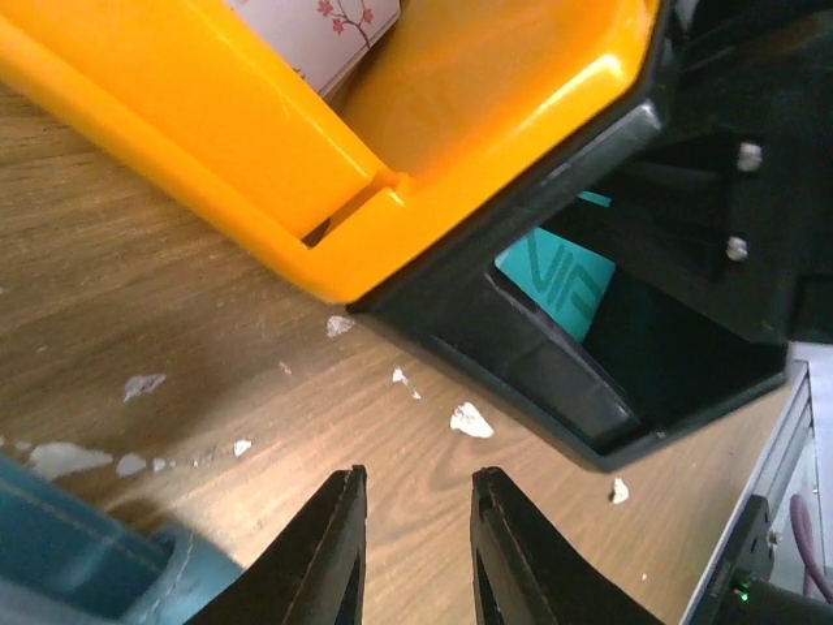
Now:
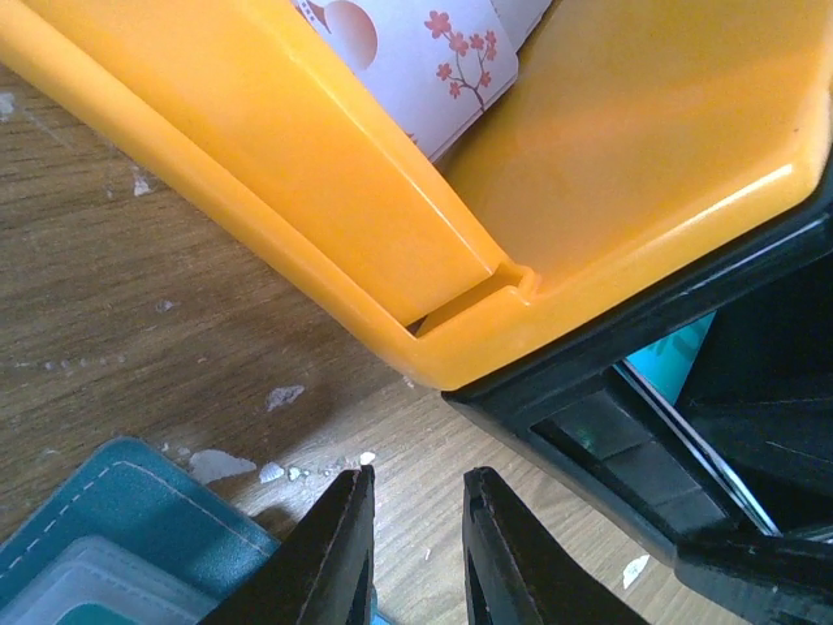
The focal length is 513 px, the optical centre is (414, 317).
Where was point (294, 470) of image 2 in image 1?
[159, 461]
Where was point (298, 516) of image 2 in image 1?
[168, 508]
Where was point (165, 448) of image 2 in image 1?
[1, 443]
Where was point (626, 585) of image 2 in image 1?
hidden
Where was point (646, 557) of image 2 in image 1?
hidden
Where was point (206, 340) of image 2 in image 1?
[46, 328]
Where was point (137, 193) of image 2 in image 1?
out of view
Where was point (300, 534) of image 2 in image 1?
on the gripper
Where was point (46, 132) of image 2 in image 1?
out of view
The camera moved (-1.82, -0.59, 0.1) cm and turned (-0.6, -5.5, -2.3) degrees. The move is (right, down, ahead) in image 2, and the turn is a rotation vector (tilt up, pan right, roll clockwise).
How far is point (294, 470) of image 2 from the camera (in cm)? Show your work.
In image 1: (159, 461)
Lens distortion: small
Without the rotation = (159, 461) rotated by (0.6, 5.5, 2.3) degrees = (213, 440)
Parallax in x = 213 − 294 = -81 px
Pixels from centre = 213 − 414 = -201 px
Depth = (focal length × move right − pixels from centre × move ahead) ÷ parallax = (513 × (-1.82) − (-201) × 0.1) ÷ (-81) = (-933.66 − (-20.1)) ÷ (-81) = -913.56 ÷ (-81) = 11.3 cm
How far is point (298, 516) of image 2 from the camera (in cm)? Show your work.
In image 1: (168, 508)
Lens distortion: small
Without the rotation = (168, 508) rotated by (0.6, 5.5, 2.3) degrees = (220, 486)
Parallax in x = 220 − 298 = -78 px
Pixels from centre = 220 − 414 = -194 px
Depth = (focal length × move right − pixels from centre × move ahead) ÷ parallax = (513 × (-1.82) − (-194) × 0.1) ÷ (-78) = (-933.66 − (-19.4)) ÷ (-78) = -914.26 ÷ (-78) = 11.7 cm
